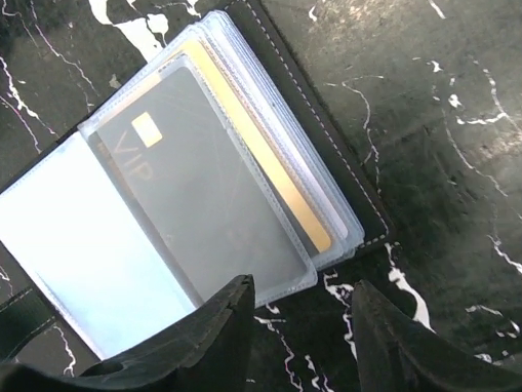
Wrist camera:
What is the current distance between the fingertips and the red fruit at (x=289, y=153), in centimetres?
No red fruit in this image
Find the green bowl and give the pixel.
Not in this picture
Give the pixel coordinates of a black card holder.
(x=347, y=182)
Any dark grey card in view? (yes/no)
Yes
